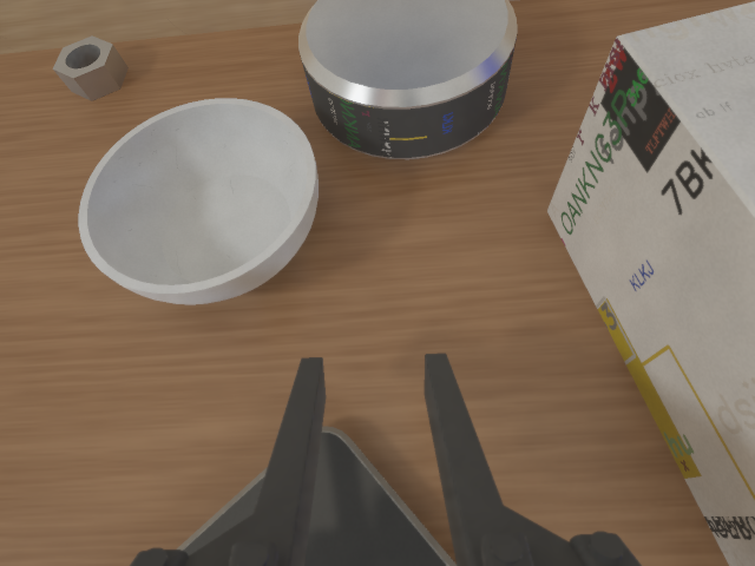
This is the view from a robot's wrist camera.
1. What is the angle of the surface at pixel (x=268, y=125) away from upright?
8°
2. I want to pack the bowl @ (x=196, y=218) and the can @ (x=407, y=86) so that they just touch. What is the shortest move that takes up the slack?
1.8 centimetres
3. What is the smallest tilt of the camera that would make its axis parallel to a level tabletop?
63°
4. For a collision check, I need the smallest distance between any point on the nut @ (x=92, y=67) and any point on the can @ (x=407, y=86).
9.8 centimetres
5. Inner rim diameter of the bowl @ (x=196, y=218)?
7.5 centimetres
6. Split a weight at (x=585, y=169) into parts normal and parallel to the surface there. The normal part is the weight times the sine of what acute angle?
0°
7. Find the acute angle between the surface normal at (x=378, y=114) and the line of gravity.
90°
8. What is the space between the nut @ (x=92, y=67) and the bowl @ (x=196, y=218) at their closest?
7.2 centimetres
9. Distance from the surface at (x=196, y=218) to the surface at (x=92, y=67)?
10.3 centimetres
